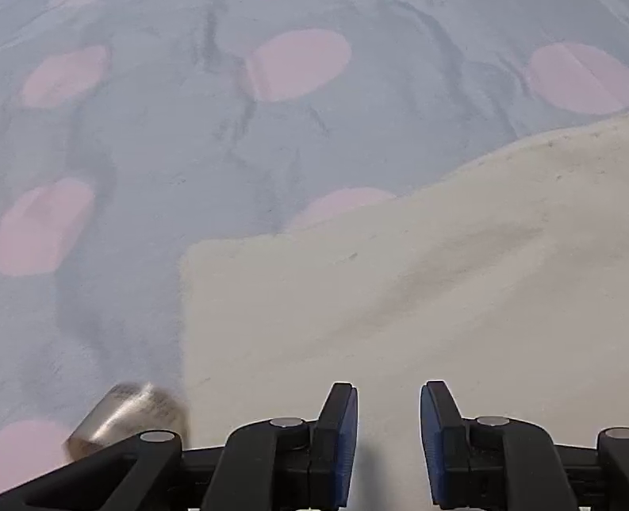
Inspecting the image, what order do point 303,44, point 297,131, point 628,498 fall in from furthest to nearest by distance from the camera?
point 303,44, point 297,131, point 628,498

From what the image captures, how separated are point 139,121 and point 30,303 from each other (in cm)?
13.2

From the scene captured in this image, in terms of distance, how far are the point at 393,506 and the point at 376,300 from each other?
3.33 inches

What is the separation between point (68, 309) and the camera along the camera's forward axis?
0.277 m

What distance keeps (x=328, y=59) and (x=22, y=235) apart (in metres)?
0.213

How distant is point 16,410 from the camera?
0.819ft

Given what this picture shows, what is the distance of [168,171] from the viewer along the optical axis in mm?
321

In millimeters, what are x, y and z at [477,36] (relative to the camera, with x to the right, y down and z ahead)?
(102, -142, 354)

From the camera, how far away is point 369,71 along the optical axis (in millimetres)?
344

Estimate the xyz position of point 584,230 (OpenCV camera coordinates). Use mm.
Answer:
(121, -11, 247)

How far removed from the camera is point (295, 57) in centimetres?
36.3

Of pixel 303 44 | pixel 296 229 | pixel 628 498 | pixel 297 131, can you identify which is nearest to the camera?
pixel 628 498

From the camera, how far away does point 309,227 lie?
0.277 metres

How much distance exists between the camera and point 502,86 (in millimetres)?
320

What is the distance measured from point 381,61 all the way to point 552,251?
0.556 feet

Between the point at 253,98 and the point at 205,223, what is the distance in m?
0.095

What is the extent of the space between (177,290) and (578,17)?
1.037 feet

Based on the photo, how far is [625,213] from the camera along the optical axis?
0.251m

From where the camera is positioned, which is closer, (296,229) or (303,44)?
(296,229)

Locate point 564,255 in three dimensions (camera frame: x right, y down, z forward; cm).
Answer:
(10.8, 0.0, 24.2)

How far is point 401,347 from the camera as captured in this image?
230 mm

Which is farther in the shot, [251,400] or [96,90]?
[96,90]

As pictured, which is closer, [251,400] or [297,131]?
[251,400]
